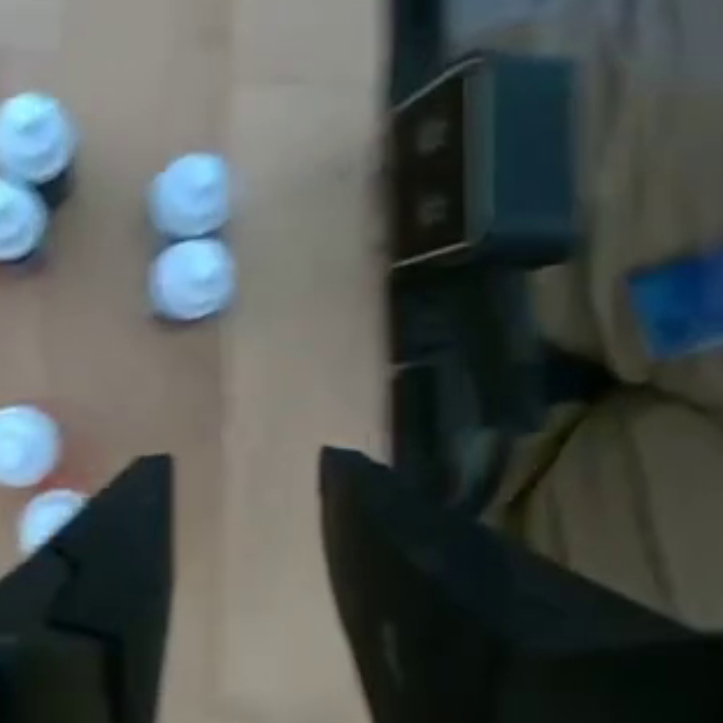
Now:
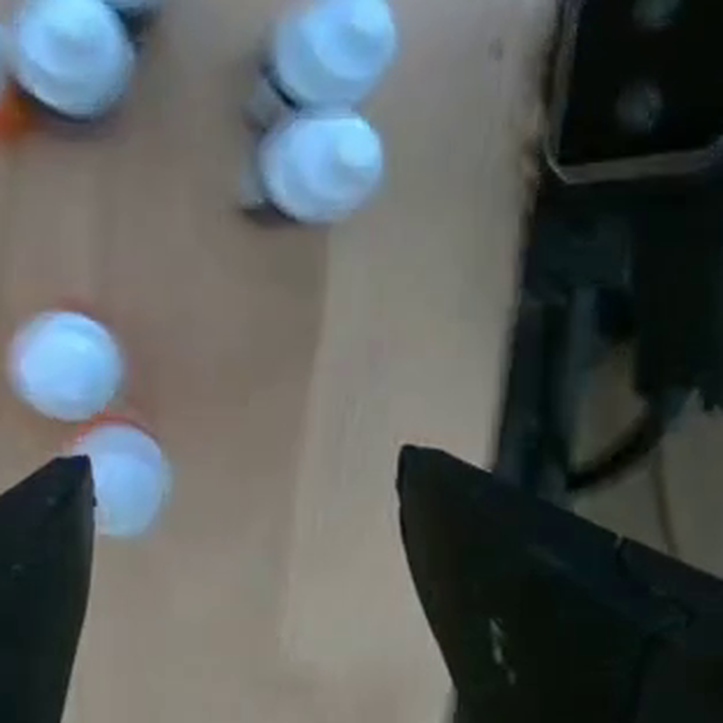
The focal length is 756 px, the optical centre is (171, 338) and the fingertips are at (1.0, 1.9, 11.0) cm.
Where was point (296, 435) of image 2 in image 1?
[214, 490]
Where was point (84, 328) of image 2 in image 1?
[29, 416]
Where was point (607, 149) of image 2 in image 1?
[420, 244]
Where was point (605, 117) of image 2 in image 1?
[413, 220]
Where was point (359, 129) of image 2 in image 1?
[205, 252]
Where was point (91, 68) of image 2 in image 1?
[18, 229]
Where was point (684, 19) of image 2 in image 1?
[444, 148]
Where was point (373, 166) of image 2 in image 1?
[216, 278]
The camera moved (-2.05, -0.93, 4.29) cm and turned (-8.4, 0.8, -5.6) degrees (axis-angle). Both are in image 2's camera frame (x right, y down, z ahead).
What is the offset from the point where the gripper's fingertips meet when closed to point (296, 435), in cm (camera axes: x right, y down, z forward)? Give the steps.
Match in image 1: (214, 490)
Lens distortion: small
Without the rotation = (214, 490) rotated by (8.4, -0.8, 5.6) degrees = (193, 380)
Shift in x = 193 − 296 = -103 px
Pixels from centre = 193 − 171 = 22 px
Depth = (focal length × move right − pixels from centre × move ahead) ÷ shift = (756 × (-2.05) − 22 × 4.29) ÷ (-103) = (-1549.8 − 94.38) ÷ (-103) = -1644.18 ÷ (-103) = 16.0 cm
Right of the camera = (x − centre x) × depth ÷ focal length = (296 − 171) × 16.0 ÷ 756 = 2.6 cm
Down from the camera = (y − centre y) × depth ÷ focal length = (435 − 338) × 16.0 ÷ 756 = 2.1 cm
Offset = (right, down, depth) − fingertips = (2.6, 2.1, 16.0) − (1.0, 1.9, 11.0) = (1.6, 0.2, 5.0) cm
Is that point where the fingertips would close? no
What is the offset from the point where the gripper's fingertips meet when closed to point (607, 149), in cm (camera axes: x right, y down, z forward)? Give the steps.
Match in image 1: (420, 244)
Lens distortion: small
Without the rotation = (420, 244) rotated by (8.4, -0.8, 5.6) degrees = (429, 155)
Shift in x = 429 − 607 = -178 px
Pixels from centre = 429 − 171 = 258 px
Depth = (focal length × move right − pixels from centre × move ahead) ÷ shift = (756 × (-2.05) − 258 × 4.29) ÷ (-178) = (-1549.8 − 1106.82) ÷ (-178) = -2656.62 ÷ (-178) = 14.9 cm
Right of the camera = (x − centre x) × depth ÷ focal length = (607 − 171) × 14.9 ÷ 756 = 8.6 cm
Down from the camera = (y − centre y) × depth ÷ focal length = (149 − 338) × 14.9 ÷ 756 = -3.7 cm
Offset = (right, down, depth) − fingertips = (8.6, -3.7, 14.9) − (1.0, 1.9, 11.0) = (7.6, -5.6, 3.9) cm
Is that point where the fingertips would close? no
